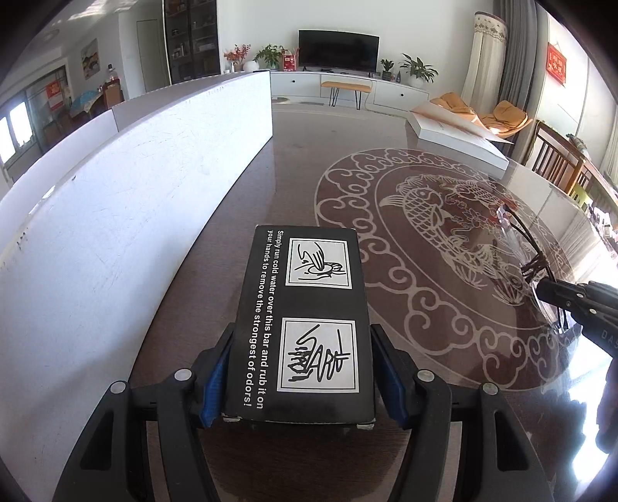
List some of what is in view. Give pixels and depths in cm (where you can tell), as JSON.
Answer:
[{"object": "long white panel", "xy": [116, 201], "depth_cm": 8.5}, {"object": "black box", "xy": [306, 321], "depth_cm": 9.7}, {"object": "glasses", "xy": [521, 246]}]

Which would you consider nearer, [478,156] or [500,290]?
[500,290]

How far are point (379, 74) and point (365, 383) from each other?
10.058 ft

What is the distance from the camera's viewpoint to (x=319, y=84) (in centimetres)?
207.4

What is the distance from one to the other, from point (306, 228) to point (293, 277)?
3.4 cm

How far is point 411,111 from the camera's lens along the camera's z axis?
384 mm

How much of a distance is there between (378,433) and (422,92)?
298.2 centimetres

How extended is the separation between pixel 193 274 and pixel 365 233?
0.431 feet

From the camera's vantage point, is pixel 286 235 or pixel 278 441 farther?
pixel 286 235

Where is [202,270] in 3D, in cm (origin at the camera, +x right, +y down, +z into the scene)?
(-7.0, 0.2, 15.5)

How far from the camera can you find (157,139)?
0.100 m

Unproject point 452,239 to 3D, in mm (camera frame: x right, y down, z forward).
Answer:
(134, -26, 180)

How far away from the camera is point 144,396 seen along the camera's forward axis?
63 mm

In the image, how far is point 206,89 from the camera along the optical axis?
0.130m

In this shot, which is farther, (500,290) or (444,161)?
(444,161)

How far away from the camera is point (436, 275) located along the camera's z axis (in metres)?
0.155

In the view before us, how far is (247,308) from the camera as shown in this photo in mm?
101

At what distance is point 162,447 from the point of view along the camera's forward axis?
41 millimetres
